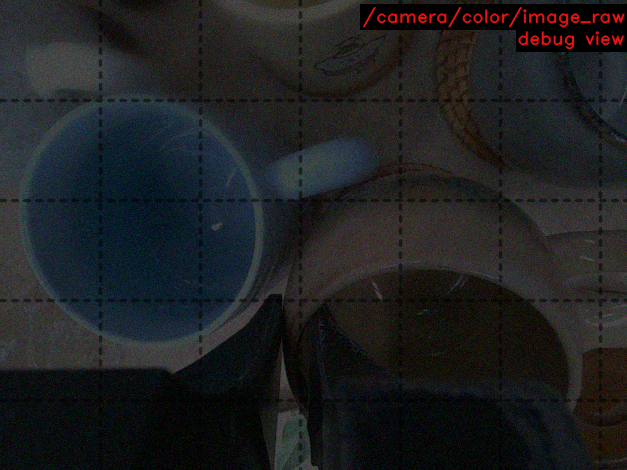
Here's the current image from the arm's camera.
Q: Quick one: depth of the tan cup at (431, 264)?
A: 10.2 cm.
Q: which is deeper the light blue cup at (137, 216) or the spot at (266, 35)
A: The light blue cup at (137, 216).
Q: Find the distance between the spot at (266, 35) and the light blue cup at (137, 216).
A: 12.6 cm.
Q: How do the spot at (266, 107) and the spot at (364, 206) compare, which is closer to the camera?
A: The spot at (364, 206).
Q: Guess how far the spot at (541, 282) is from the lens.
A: 10.3 cm.
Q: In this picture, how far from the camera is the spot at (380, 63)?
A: 18.1 cm.
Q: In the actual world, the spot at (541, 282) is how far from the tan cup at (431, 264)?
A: 3.1 cm.
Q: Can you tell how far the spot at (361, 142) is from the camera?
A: 14.0 cm.
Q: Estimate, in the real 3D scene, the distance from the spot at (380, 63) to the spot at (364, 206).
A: 9.3 cm.
